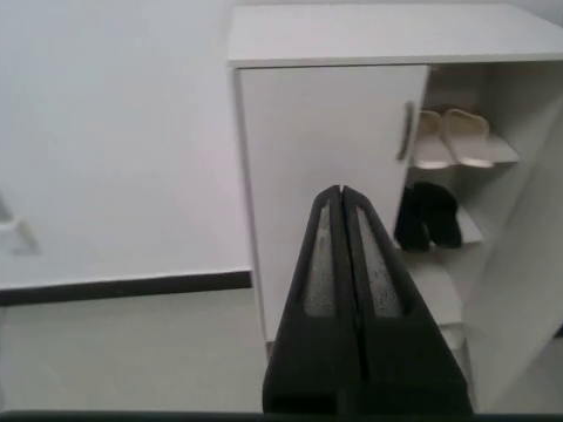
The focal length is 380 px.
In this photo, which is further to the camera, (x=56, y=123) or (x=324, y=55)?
(x=56, y=123)

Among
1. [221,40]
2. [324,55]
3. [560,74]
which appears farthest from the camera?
[221,40]

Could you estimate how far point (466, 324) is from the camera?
860 millimetres

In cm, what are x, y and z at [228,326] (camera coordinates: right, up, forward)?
(-13.5, -29.8, 100.4)

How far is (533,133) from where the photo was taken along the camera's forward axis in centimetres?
60.1

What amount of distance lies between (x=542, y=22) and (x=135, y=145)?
0.741 meters

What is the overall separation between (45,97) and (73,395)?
2.139 feet

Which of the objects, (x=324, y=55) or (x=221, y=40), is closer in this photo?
(x=324, y=55)

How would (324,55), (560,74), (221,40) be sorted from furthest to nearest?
(221,40) → (560,74) → (324,55)

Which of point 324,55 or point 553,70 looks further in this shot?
point 553,70

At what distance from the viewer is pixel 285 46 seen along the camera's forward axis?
0.460 meters

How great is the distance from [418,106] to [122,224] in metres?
0.712

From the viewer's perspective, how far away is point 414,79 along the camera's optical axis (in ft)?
1.525

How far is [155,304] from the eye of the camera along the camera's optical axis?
3.470 ft

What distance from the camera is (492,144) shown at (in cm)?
67.3

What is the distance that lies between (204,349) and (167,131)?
535 millimetres

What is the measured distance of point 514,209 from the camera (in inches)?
26.09

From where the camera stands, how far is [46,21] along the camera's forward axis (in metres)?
0.643

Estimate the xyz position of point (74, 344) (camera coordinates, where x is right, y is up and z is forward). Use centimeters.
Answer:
(-51.1, -33.1, 99.1)

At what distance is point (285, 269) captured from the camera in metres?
0.667

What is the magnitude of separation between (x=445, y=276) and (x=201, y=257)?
619 millimetres

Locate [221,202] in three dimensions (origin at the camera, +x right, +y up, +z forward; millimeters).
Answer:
(-135, 20, 891)

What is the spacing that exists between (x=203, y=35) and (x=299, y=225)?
36.2 cm
